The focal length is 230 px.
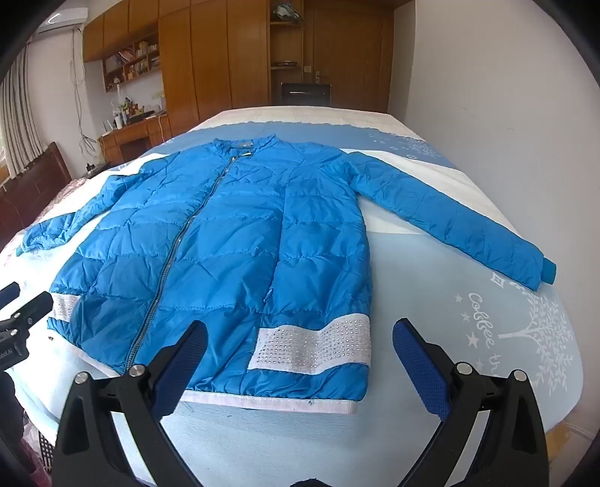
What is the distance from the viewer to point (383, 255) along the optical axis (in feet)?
0.889

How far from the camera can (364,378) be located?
0.454 ft

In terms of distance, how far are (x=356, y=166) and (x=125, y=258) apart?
0.381m

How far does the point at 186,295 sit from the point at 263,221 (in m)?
0.127

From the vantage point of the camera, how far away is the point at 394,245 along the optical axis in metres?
0.283

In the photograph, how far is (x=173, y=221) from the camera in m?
0.288

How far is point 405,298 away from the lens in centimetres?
22.8

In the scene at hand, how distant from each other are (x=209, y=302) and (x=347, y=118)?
0.946 meters

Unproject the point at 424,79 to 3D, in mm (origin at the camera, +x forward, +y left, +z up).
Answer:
(1268, -991, 1434)

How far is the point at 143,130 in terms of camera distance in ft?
5.747

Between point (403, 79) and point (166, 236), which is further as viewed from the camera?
point (403, 79)

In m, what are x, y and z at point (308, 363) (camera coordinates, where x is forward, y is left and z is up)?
(0.162, -0.005, -0.080)

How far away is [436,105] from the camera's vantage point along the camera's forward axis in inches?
48.00

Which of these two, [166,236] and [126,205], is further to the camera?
[126,205]

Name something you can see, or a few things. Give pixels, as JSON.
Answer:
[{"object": "white wall", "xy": [506, 112]}]

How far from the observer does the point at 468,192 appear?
409 millimetres

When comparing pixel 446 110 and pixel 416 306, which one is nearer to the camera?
pixel 416 306

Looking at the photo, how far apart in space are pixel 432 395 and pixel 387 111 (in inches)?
114.57
